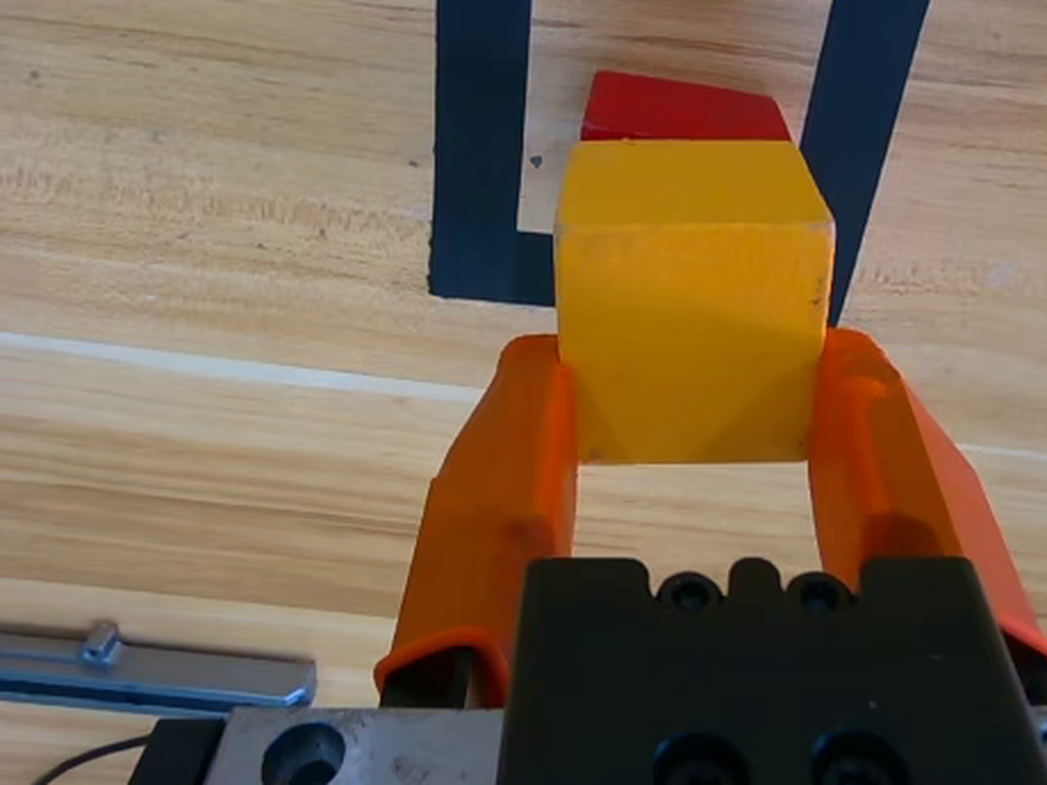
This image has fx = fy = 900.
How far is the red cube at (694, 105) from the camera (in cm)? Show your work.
Actual size ≈ 4.1 cm
Endpoints: (588, 105), (777, 105)
Apparent size = 777 - 588 = 189 px
Distance from the camera = focal length · actual size / apparent size = 900 · 4.1 / 189 = 19.5 cm
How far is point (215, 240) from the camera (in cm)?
21.4
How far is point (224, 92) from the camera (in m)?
0.196
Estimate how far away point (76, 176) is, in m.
0.206
